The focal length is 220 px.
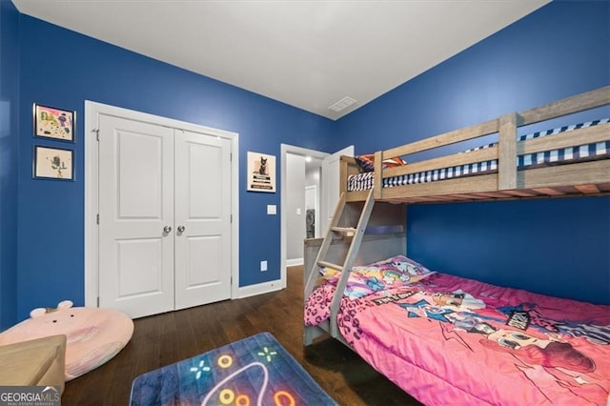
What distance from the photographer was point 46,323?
1.63 meters

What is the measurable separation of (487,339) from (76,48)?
3.90 m

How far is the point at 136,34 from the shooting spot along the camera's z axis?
6.78ft

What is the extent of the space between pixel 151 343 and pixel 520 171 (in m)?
2.89

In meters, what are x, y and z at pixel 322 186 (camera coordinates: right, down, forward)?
(0.31, -0.30, 3.84)

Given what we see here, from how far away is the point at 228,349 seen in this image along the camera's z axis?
167 cm

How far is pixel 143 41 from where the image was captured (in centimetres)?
215

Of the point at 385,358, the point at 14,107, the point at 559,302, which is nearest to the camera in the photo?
the point at 385,358

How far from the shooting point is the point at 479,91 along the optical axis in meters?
2.10

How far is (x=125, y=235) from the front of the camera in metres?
2.22

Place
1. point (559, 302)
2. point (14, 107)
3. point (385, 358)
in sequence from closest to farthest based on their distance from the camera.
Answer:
point (385, 358), point (559, 302), point (14, 107)

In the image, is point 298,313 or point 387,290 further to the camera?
point 298,313

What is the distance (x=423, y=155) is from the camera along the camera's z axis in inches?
101

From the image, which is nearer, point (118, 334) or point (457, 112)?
point (118, 334)

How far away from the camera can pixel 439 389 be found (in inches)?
38.3

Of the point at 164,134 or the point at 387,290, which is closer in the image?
the point at 387,290

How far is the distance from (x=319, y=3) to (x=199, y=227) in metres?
2.51

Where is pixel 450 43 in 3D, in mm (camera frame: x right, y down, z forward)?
(1429, -1570, 2121)

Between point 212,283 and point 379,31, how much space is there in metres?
3.24

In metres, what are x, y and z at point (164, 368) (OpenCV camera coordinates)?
(-0.96, 1.13, 1.47)

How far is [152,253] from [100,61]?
6.55 ft

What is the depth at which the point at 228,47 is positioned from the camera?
7.25ft

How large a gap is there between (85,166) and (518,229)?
3.96m
